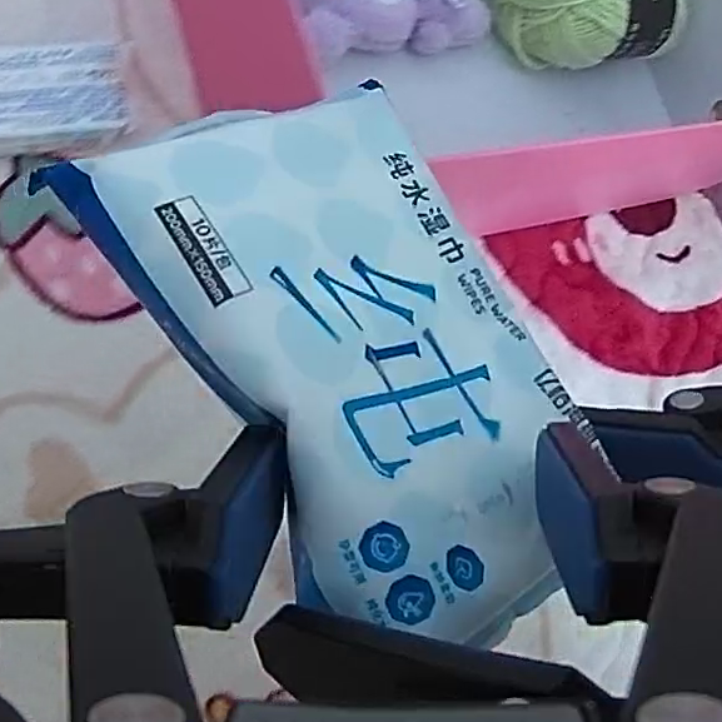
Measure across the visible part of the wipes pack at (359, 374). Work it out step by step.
Actual size ≈ 10.0 cm
Opposite edges: (203, 126), (513, 617)
Size in the image = sqrt((513 - 203)^2 + (617 - 126)^2) = 581 px
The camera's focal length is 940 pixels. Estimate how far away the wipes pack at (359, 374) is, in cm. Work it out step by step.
Distance from the camera = focal length * actual size / size in the image = 940 * 10.0 / 581 = 16.2 cm
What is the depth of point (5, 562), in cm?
8.8
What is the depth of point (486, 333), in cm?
17.0
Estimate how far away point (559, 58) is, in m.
0.47
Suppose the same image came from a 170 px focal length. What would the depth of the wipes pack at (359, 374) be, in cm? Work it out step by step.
Distance from the camera = focal length * actual size / size in the image = 170 * 10.0 / 581 = 2.9 cm
